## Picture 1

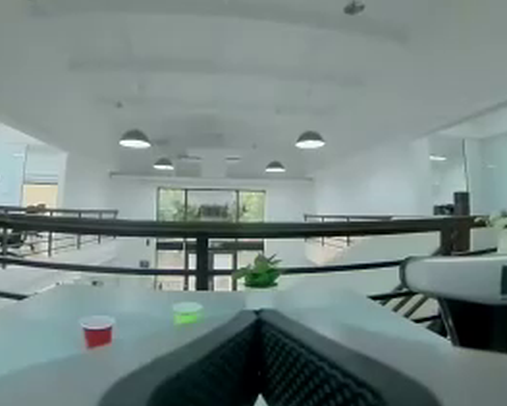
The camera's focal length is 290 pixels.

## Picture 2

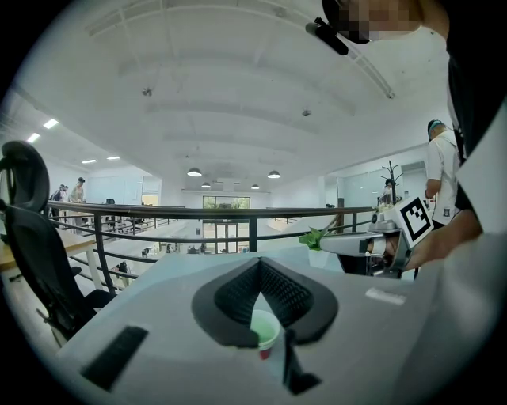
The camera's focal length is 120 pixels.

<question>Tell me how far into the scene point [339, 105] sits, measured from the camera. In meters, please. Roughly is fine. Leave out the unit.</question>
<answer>2.2</answer>
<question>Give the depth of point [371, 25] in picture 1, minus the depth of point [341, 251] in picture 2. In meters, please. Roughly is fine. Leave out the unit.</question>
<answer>3.3</answer>
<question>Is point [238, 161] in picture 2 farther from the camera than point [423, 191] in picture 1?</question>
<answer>yes</answer>
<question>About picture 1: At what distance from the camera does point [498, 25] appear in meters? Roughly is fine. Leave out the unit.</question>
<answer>2.6</answer>
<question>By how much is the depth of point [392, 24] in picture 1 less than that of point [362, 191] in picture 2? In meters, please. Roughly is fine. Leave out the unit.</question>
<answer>0.5</answer>
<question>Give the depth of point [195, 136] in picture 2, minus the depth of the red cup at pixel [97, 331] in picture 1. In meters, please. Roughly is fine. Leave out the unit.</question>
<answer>3.3</answer>
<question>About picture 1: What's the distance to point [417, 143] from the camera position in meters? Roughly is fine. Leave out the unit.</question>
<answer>4.3</answer>
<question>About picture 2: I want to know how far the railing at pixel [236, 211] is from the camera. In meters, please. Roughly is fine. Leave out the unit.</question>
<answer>0.9</answer>
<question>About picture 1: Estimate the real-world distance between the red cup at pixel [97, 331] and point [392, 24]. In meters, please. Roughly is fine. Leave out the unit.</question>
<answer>4.5</answer>
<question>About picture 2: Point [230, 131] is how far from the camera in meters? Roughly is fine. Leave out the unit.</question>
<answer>3.7</answer>
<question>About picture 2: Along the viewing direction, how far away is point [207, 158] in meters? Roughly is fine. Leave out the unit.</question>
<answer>4.9</answer>
